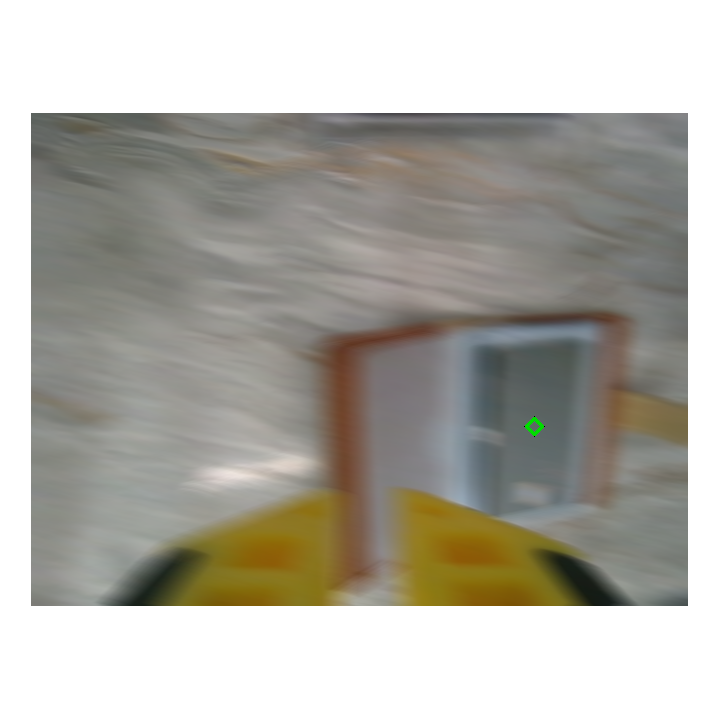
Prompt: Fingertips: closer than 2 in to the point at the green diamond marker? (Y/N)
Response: N.

